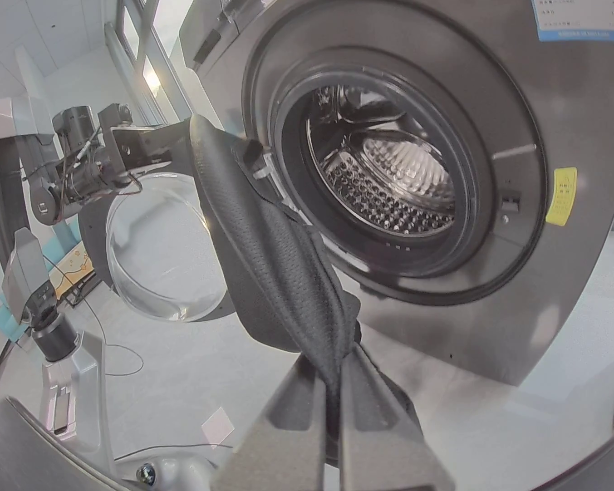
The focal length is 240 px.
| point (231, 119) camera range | 407 mm |
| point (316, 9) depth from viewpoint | 160 mm |
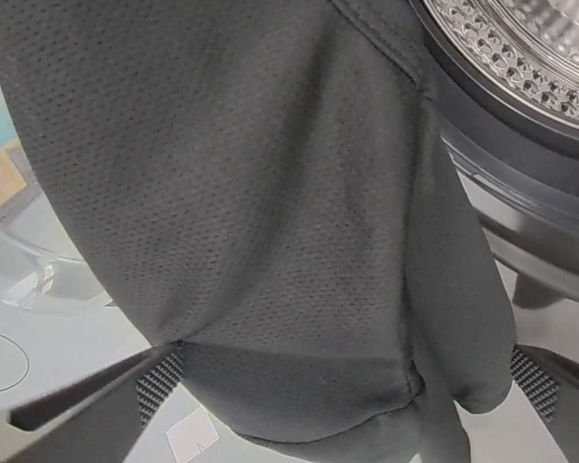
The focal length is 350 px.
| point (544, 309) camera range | 250 mm |
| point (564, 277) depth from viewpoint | 206 mm |
